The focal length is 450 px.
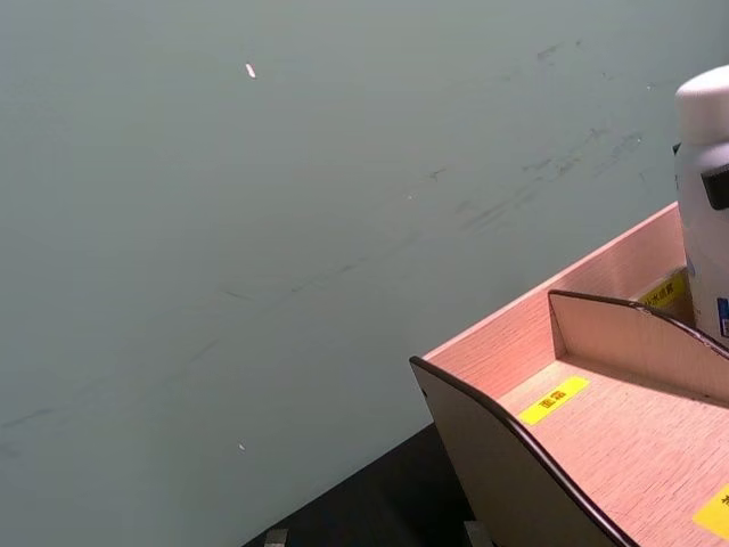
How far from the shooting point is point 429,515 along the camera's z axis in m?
0.350

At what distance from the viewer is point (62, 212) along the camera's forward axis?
31.5 centimetres

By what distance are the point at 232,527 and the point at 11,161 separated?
1.159 feet

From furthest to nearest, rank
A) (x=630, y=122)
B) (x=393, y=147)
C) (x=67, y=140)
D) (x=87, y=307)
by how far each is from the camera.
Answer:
(x=630, y=122), (x=393, y=147), (x=87, y=307), (x=67, y=140)

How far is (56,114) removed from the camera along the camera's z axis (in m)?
0.301

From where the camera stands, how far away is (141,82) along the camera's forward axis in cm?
31.3

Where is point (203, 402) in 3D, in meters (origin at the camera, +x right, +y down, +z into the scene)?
(-0.138, 0.116, 0.380)

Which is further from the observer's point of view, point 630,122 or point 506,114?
point 630,122

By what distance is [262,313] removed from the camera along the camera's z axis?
1.245 feet

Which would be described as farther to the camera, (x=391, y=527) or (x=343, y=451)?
(x=343, y=451)

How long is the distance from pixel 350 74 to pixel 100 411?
0.335 meters

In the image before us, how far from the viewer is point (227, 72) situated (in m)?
0.329

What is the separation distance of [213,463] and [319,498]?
101 mm

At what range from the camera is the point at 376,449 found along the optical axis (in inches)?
17.57

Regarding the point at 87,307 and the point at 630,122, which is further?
the point at 630,122

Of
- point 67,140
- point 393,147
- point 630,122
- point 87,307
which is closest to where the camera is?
point 67,140

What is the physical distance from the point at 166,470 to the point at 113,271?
0.586 ft

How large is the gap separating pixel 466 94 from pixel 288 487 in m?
0.397

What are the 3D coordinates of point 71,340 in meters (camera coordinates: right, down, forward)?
(-0.223, 0.056, 0.336)

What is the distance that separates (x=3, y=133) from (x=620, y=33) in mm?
524

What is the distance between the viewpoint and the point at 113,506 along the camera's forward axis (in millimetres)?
375

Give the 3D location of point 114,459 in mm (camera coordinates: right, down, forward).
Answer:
(-208, 159, 366)

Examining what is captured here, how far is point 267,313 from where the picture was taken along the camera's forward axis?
0.380 metres
